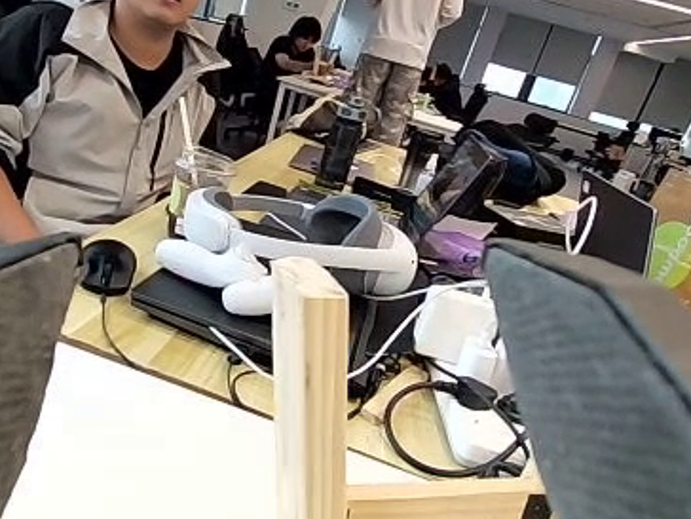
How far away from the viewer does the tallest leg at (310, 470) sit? 18.6 centimeters.
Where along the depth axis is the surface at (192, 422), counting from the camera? 45.2 centimeters.
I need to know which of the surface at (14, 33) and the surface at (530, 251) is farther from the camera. The surface at (14, 33).
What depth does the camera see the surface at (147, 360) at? 51.8 centimeters.
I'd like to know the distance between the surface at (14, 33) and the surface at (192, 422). 78.4 centimeters.
